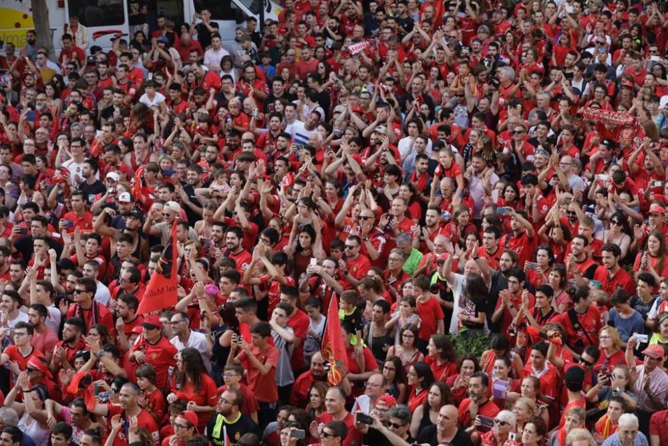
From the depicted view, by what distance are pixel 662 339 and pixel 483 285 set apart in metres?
1.85

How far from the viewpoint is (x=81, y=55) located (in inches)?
808

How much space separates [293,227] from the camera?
13797 mm

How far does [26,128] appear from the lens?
18.1 m

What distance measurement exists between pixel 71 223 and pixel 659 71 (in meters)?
8.16

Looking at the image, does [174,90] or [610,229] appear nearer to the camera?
[610,229]

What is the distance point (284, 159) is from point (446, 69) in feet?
13.2

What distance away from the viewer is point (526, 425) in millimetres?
9578

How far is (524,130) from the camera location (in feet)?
51.0

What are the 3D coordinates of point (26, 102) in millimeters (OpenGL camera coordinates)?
(-4548, 1778, -18609)

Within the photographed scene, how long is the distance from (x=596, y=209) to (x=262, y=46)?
28.7 feet

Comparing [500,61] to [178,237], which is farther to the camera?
[500,61]

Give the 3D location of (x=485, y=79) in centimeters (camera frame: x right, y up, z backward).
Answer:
(215, 202, -1780)

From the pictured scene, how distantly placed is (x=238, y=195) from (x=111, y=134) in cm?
340

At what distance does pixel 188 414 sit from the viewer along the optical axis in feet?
34.2

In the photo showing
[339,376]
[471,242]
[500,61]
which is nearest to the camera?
[339,376]

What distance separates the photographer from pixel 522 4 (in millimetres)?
20344

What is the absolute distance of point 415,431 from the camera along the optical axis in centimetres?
1040

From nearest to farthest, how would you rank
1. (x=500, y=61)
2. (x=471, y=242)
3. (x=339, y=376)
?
(x=339, y=376)
(x=471, y=242)
(x=500, y=61)

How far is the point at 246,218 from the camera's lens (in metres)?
14.3

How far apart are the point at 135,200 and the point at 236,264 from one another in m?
2.53

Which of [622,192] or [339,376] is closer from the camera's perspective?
[339,376]

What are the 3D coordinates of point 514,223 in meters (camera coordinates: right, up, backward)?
(1.90, 0.00, -13.23)
